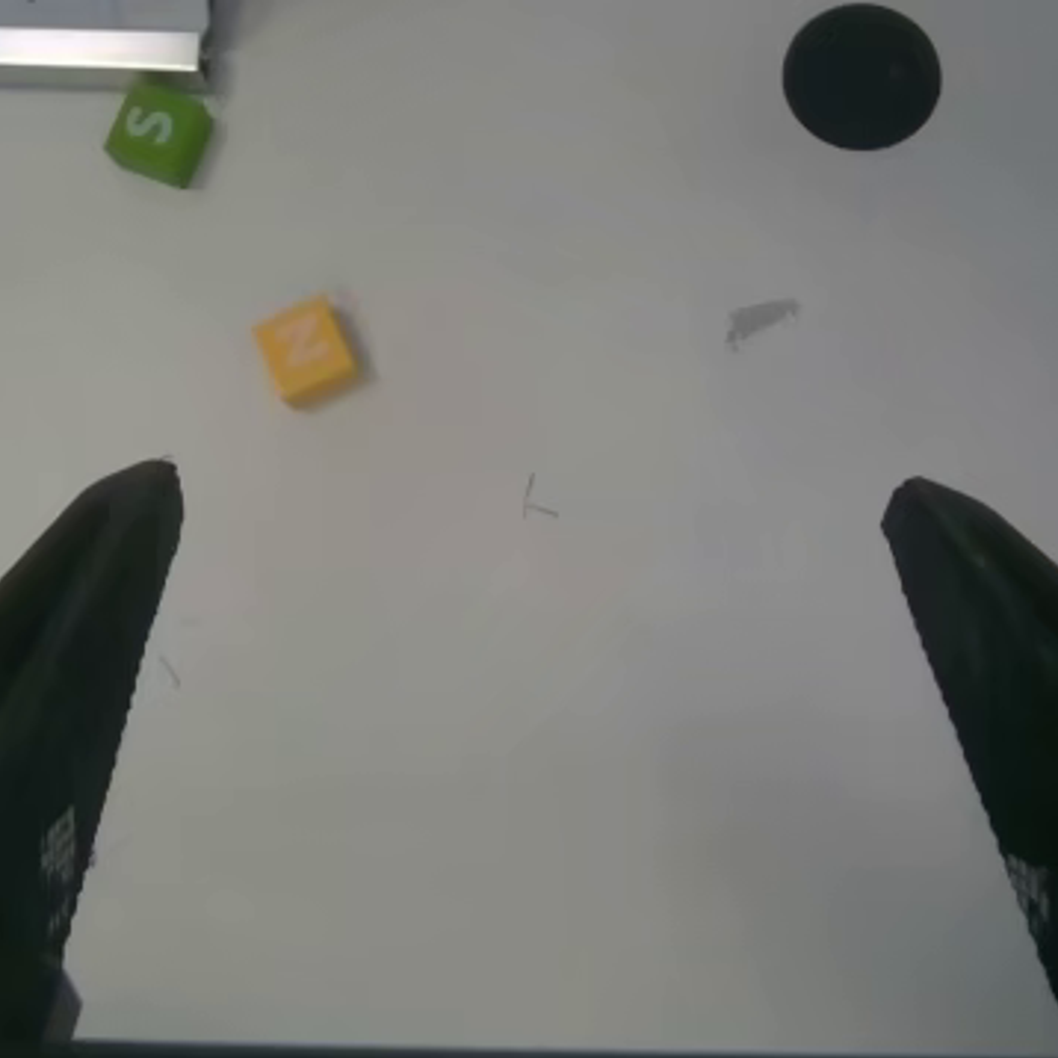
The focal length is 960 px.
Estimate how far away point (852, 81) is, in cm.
35.9
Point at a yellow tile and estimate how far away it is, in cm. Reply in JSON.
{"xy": [302, 344], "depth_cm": 34.3}
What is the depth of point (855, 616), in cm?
34.1
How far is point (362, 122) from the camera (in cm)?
36.7
